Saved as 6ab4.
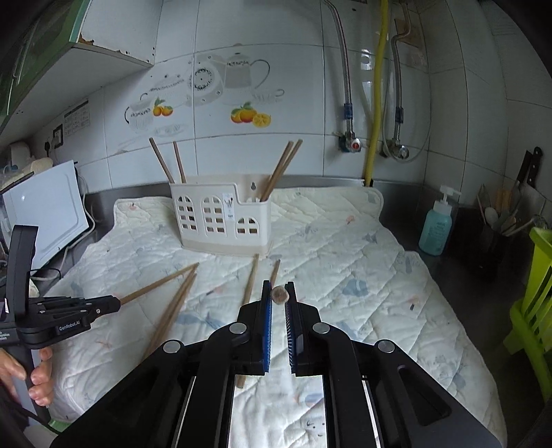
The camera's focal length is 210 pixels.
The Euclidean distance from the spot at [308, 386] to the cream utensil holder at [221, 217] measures 12 in.
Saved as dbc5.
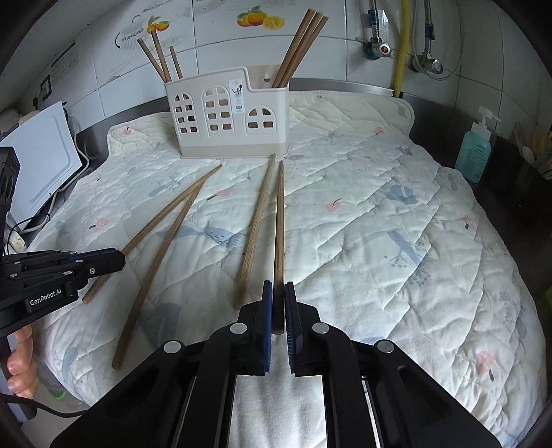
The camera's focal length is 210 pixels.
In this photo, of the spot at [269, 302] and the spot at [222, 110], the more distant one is the spot at [222, 110].
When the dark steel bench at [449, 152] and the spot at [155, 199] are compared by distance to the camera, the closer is the spot at [155, 199].
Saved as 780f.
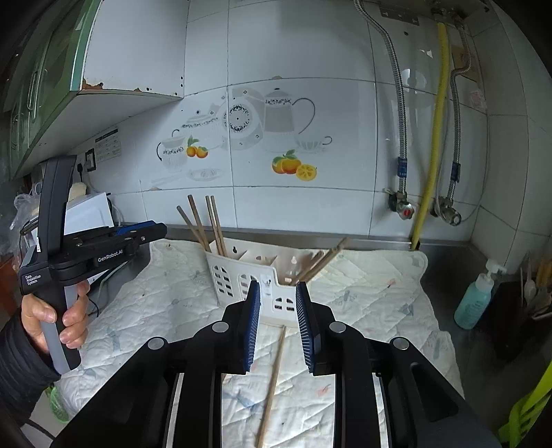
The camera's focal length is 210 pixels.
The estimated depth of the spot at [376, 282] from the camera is 19 in.
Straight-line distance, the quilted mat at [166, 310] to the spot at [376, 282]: 20 in.
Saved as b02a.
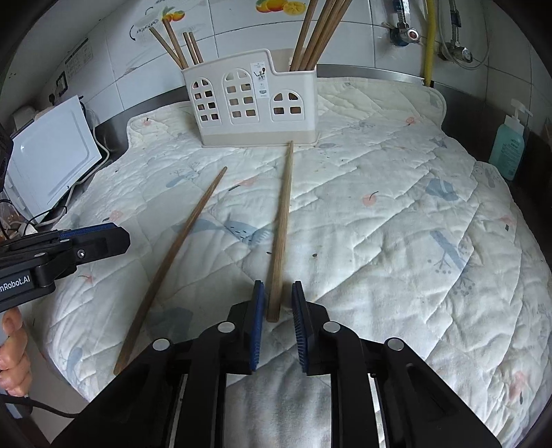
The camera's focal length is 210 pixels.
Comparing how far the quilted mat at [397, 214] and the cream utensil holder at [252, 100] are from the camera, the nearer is the quilted mat.
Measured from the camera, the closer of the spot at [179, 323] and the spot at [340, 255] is the spot at [179, 323].
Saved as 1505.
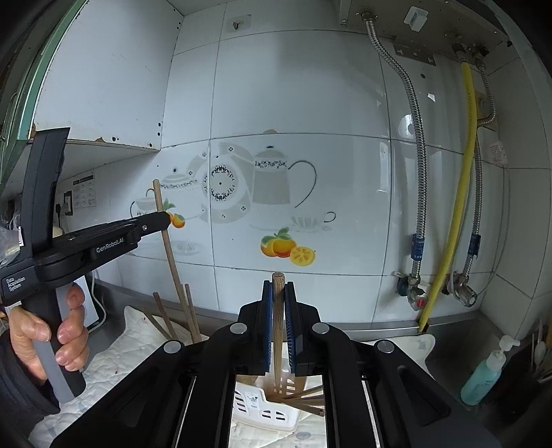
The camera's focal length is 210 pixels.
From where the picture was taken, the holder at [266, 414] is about 9 in away.
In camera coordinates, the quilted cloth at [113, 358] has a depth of 13 in.
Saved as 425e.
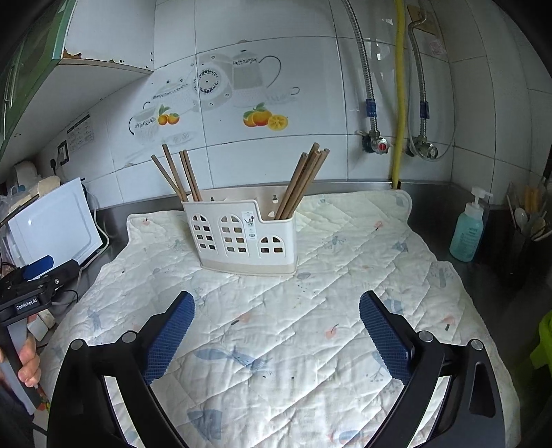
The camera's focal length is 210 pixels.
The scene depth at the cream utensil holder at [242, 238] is 14 in.
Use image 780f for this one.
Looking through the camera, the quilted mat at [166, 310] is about 16 in away.
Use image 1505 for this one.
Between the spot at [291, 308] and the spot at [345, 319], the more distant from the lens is the spot at [345, 319].
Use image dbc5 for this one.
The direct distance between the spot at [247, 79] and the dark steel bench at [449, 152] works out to 21 in.
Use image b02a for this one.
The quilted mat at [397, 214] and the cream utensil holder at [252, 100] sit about 9 in from each other.
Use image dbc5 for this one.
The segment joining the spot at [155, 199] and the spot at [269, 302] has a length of 9 in.
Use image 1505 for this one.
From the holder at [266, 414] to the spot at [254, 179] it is 15 in.
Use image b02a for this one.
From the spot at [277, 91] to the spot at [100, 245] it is 10 in.
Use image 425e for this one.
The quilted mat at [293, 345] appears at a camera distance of 10 in.
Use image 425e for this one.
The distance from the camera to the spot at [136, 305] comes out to 12 in.
